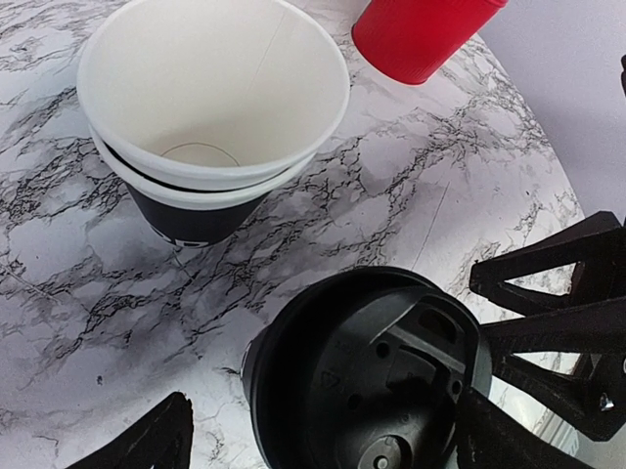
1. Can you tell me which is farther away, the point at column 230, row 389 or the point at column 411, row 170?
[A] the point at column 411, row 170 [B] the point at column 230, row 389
[A] the point at column 411, row 170
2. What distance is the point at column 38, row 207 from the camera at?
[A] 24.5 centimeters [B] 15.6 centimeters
[B] 15.6 centimeters
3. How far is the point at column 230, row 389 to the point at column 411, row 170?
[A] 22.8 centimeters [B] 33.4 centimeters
[A] 22.8 centimeters
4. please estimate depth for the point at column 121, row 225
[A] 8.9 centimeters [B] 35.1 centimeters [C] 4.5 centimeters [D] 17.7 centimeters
[D] 17.7 centimeters
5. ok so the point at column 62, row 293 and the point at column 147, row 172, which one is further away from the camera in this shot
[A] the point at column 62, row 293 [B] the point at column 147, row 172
[A] the point at column 62, row 293
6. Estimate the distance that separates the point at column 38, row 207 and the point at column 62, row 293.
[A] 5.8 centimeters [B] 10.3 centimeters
[A] 5.8 centimeters
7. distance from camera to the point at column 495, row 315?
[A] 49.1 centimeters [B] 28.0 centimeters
[B] 28.0 centimeters
